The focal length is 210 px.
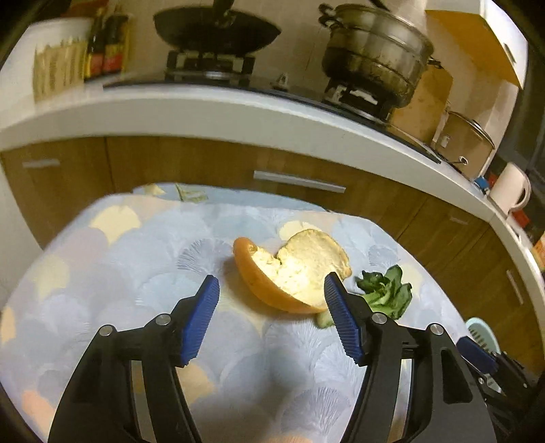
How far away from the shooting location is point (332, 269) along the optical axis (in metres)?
0.179

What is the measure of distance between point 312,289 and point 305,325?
3.1cm

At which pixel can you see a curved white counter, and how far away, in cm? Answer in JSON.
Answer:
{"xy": [238, 115], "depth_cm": 21.6}

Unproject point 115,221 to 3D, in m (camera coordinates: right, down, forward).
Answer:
(-0.150, -0.004, 0.160)

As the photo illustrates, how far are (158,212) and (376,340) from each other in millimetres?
202

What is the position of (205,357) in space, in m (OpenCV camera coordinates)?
(-0.046, 0.090, 0.118)

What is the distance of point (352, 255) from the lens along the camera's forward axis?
215 millimetres

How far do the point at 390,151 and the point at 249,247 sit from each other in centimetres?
26.1

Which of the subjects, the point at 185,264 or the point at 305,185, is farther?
the point at 305,185

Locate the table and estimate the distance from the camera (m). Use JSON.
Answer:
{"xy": [136, 272], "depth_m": 0.141}

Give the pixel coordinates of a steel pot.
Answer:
(374, 57)

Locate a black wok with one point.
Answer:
(218, 24)

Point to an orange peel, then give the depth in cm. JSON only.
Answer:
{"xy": [290, 269], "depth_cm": 17.8}

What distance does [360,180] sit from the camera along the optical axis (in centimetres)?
30.9

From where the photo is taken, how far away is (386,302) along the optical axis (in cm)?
16.1

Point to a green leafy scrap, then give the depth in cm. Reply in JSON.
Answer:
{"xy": [385, 292], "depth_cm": 16.7}

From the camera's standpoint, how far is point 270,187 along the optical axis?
302mm

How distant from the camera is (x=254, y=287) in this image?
13.8 centimetres

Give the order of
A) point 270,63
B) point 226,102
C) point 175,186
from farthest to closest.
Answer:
1. point 270,63
2. point 175,186
3. point 226,102

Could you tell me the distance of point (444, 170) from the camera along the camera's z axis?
0.357 metres

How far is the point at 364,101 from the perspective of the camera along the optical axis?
46.8cm

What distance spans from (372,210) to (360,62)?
0.358 metres

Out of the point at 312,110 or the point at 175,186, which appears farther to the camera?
the point at 312,110
